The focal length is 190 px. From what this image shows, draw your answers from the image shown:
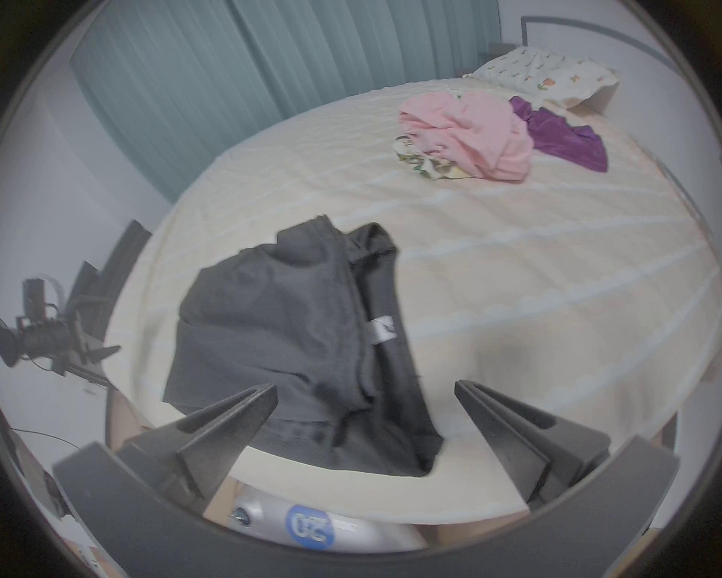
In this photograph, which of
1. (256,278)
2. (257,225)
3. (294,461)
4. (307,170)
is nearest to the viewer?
(294,461)

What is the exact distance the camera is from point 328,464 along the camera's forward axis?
4.46 inches

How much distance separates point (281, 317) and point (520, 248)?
24.3 centimetres

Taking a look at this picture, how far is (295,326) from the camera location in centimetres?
16.9

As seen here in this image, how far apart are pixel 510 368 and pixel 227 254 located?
401 millimetres

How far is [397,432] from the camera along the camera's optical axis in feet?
0.36

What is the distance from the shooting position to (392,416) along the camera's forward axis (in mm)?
117

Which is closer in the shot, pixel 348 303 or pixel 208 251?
pixel 348 303

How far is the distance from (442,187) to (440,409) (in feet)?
0.80

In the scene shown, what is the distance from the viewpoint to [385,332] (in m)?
0.16

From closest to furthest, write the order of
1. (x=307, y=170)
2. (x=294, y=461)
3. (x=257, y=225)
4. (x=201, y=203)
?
(x=294, y=461)
(x=257, y=225)
(x=307, y=170)
(x=201, y=203)

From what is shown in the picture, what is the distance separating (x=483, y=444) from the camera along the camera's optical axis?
0.10m

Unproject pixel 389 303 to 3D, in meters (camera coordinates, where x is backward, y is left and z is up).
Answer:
(-0.171, -0.025, -0.012)

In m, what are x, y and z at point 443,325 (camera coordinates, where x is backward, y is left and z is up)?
(-0.149, -0.067, -0.029)

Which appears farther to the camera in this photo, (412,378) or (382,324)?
(382,324)

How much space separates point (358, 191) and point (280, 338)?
0.22 m

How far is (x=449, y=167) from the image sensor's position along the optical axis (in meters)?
0.22

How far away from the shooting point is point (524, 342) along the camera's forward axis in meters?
0.12

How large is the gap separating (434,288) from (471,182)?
0.558ft

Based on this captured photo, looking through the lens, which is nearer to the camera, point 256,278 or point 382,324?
point 382,324

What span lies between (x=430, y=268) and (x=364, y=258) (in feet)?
0.21

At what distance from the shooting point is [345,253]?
186mm

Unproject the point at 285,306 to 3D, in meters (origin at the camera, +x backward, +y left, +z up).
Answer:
(-0.179, 0.071, -0.016)
